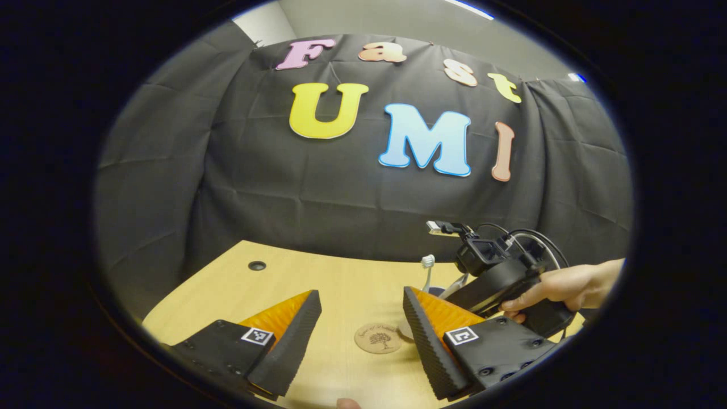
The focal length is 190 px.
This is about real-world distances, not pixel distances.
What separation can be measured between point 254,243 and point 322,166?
0.477 metres

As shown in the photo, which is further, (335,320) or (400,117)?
(400,117)

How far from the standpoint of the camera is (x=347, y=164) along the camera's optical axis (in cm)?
75.6

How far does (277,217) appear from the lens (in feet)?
2.577

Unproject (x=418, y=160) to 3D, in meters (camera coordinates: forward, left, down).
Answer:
(0.760, -0.244, -0.256)

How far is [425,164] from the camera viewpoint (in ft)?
2.509

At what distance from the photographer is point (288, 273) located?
50.8 centimetres

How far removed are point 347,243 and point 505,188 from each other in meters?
0.911

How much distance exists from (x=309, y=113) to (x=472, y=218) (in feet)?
3.245

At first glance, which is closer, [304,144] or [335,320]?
[335,320]

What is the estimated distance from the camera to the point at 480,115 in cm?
70.5

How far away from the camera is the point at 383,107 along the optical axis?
714mm

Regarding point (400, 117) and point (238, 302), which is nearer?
point (238, 302)

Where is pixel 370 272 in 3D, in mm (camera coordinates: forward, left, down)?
(605, -22, 245)

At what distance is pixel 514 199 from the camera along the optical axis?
0.784 metres

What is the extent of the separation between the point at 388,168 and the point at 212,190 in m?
0.964

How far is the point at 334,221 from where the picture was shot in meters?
0.793

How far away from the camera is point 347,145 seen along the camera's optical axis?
0.743m

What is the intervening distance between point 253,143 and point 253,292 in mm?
758

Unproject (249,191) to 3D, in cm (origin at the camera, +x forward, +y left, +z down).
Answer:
(76.0, 56.6, -10.7)

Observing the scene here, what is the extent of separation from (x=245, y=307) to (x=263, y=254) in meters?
0.306
